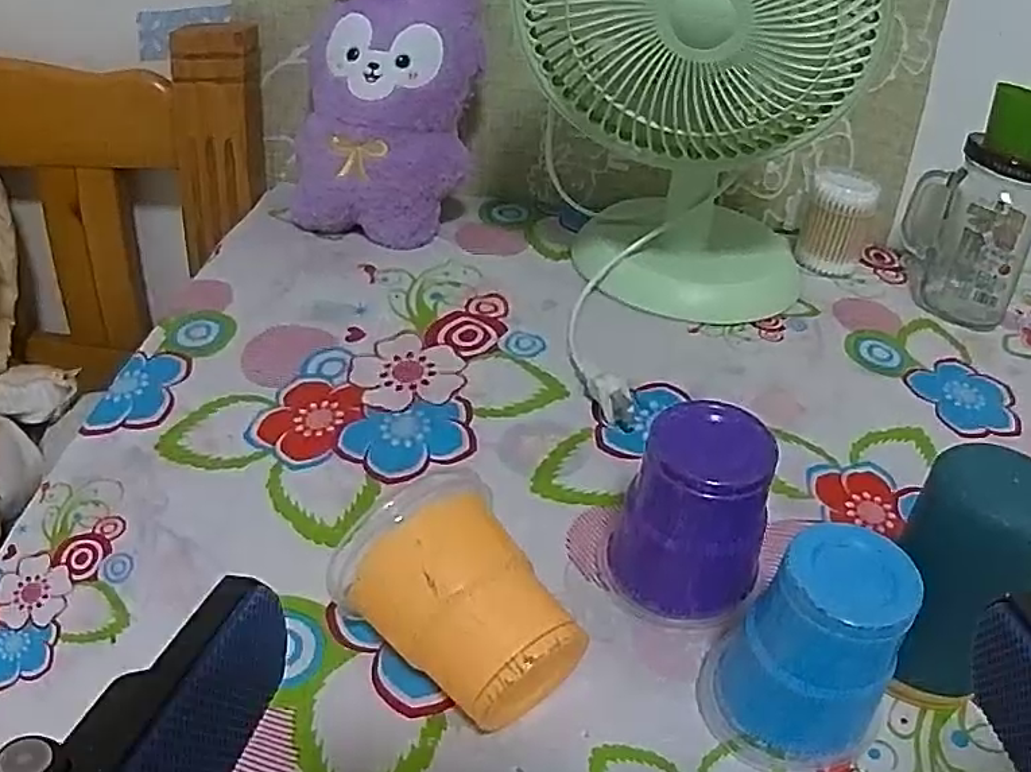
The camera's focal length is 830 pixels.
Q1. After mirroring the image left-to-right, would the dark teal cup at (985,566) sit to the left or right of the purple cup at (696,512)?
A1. left

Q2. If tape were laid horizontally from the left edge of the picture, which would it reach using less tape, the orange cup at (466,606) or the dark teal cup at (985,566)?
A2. the orange cup

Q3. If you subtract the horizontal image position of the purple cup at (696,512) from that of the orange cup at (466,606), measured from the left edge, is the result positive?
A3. no

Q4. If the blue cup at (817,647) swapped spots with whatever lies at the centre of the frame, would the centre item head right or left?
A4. right

